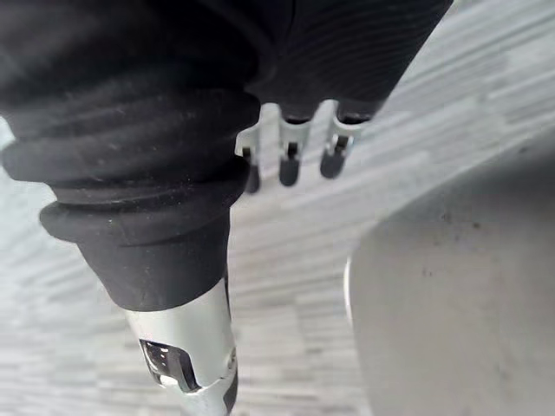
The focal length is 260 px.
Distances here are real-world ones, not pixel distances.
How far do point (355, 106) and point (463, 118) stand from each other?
0.509m

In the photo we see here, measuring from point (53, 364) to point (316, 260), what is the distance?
121.6 cm

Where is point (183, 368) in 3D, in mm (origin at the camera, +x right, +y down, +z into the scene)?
(-22, 38, 67)

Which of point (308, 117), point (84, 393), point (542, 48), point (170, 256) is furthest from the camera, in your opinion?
point (84, 393)

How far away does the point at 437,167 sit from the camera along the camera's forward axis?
19.26 inches

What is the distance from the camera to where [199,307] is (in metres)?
0.068

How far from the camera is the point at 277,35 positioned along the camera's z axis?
5.6 centimetres

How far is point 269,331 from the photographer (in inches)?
24.77

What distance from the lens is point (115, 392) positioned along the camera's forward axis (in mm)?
879

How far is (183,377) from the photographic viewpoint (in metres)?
0.068

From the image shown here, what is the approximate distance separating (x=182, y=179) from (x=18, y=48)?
0.031 m

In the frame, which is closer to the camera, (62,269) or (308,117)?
(308,117)

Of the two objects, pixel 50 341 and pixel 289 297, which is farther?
pixel 50 341

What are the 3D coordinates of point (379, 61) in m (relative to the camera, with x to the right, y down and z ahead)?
(0.034, -0.050, 0.082)

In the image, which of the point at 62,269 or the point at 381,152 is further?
the point at 62,269

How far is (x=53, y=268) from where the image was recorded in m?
1.095

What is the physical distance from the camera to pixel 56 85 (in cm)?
3.9

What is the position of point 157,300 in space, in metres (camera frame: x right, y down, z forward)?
(-0.027, 0.020, 0.063)

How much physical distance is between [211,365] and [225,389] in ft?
0.051

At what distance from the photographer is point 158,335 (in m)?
0.065

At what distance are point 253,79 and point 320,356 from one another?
618 mm

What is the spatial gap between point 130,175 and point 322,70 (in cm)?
6.8

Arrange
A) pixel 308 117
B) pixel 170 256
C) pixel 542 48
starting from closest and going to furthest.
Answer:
pixel 170 256 < pixel 308 117 < pixel 542 48
